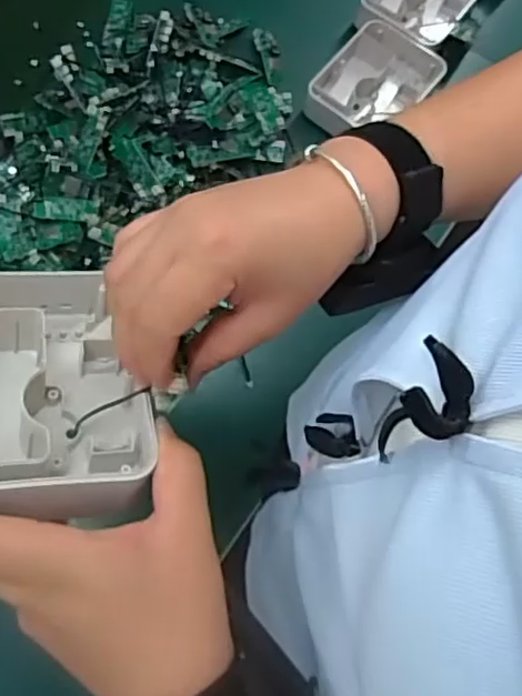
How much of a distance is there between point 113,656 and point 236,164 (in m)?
0.480

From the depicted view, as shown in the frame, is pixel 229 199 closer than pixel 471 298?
No

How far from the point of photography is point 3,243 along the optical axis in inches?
21.88

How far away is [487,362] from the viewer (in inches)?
9.45

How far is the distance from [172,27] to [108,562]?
1.824 feet

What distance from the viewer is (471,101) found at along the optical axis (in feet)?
1.135

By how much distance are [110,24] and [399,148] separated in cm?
49.0

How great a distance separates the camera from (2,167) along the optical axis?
0.607 metres

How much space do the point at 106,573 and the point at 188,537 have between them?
0.125 ft

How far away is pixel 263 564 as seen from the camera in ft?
1.437

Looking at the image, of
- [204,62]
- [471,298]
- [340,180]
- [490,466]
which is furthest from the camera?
[204,62]

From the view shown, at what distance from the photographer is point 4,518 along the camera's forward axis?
0.288 m

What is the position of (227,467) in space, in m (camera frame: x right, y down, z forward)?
(-0.029, 0.088, 0.545)

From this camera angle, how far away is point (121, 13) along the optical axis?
27.02 inches

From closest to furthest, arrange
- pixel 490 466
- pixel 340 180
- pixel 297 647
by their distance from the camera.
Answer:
1. pixel 490 466
2. pixel 340 180
3. pixel 297 647

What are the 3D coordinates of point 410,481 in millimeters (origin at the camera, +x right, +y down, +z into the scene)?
(49, 42, 247)

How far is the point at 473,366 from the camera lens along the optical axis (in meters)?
0.243

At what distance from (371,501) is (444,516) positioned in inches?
1.39

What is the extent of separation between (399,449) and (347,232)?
10.7 cm

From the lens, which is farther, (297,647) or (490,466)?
(297,647)

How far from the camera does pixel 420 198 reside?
1.078ft

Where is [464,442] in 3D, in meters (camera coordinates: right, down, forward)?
(0.063, 0.027, 0.232)
